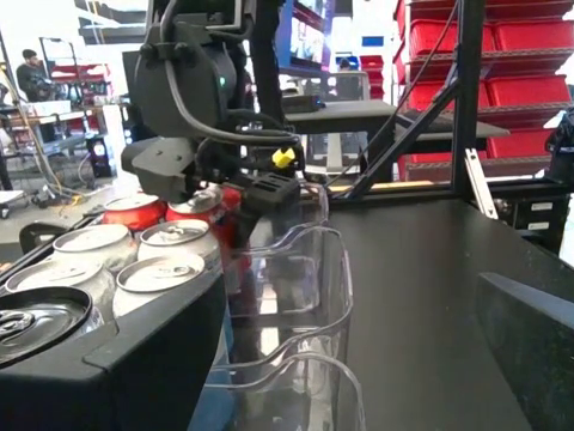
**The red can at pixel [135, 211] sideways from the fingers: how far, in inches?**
8.0 in left

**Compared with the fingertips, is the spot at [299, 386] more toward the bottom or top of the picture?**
Bottom

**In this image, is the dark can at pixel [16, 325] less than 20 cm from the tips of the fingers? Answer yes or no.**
Yes

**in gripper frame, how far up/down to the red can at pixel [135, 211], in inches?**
2.8 in down

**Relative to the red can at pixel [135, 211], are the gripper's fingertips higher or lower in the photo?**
Lower

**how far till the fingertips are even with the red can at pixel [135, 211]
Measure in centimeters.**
Approx. 27.8 cm

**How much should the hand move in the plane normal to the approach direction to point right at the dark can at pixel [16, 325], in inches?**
5.0 in left, 1.2 in down

